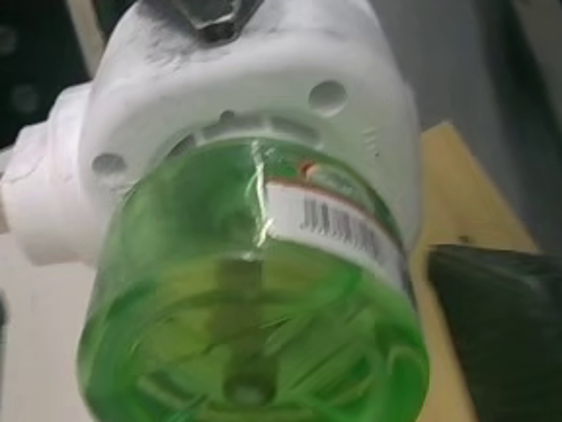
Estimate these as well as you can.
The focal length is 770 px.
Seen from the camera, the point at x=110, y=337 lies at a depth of 89 mm.
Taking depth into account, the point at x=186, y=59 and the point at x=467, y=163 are 450 mm apart.
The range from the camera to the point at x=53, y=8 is 198 mm.
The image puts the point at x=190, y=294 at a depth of 91 mm.
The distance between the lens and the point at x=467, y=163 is 538 mm.
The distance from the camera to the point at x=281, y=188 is 96 mm.
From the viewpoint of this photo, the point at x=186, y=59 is 109 mm away.
